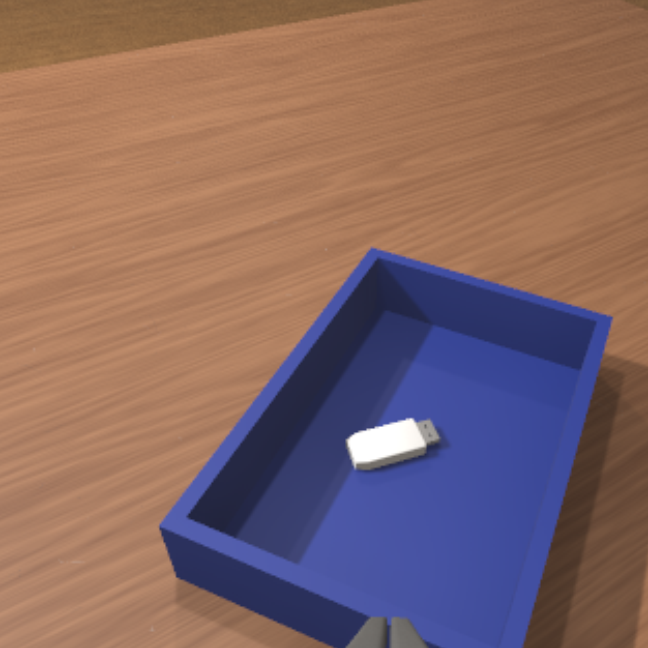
sideways and vertical correction to aim the gripper at the surface at <1, 237> in millimetres? -> left 274; up 107
Euclidean distance, fingertips → the plug at <390, 444> in millimetres? -> 198
Within 22 millimetres, is the end effector aimed at the tray at <417, 508>? -> Nope
How far forward of the tool tip is the tray at <417, 508>, along the tool axis in millimetres? -> 177
The gripper needs to line up with the surface at <413, 588>; what side-to-side move does that take in millimetres? -> right 8
If the gripper moves 300 millimetres in the direction it points, is it still short of the surface at <413, 588>, or not? -> Nope
what's the forward distance to the surface at <1, 237> from the fingertips along the gripper's axis
Use millimetres. -> 332
